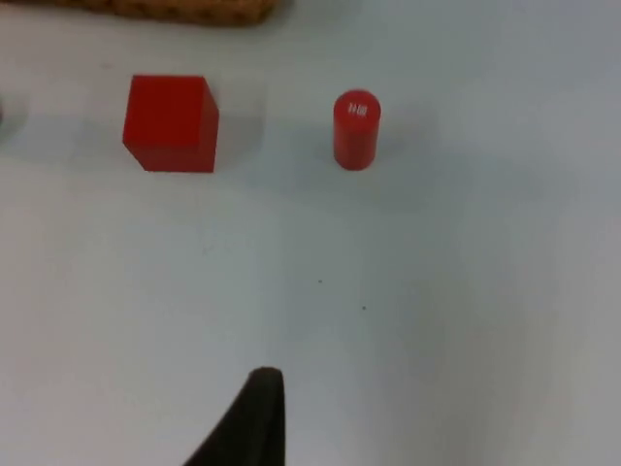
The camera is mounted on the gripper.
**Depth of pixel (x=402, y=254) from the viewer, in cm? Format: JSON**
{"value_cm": 39.2}

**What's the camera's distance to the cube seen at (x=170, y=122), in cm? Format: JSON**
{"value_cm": 37.8}

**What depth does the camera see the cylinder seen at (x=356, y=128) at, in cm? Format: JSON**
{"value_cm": 35.6}

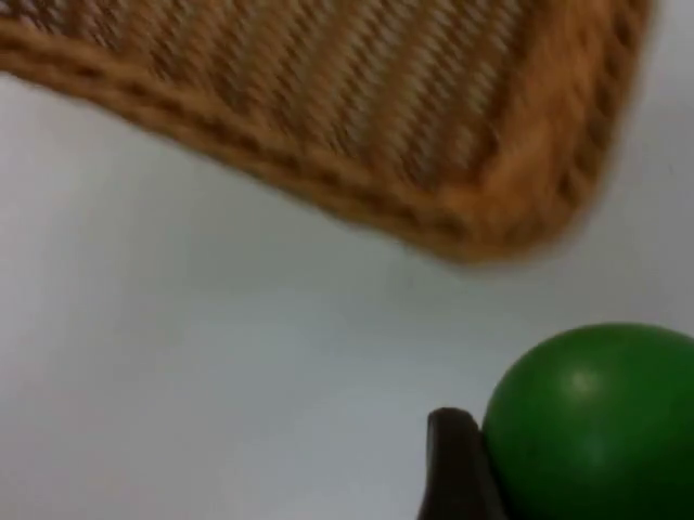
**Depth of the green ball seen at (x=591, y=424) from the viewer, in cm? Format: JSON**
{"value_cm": 8.9}

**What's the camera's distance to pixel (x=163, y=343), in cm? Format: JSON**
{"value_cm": 37.3}

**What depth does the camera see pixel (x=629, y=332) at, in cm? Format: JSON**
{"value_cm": 9.9}

